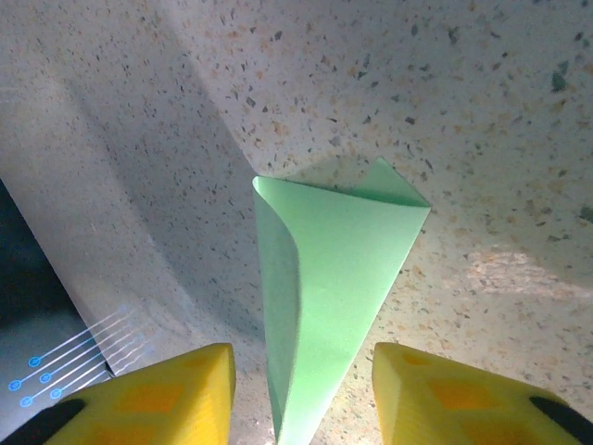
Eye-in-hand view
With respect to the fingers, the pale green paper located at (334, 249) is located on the right.
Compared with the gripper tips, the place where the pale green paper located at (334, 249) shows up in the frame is higher.
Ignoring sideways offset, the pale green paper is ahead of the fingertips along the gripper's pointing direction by 5 centimetres.
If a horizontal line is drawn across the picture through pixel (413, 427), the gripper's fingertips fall above it.
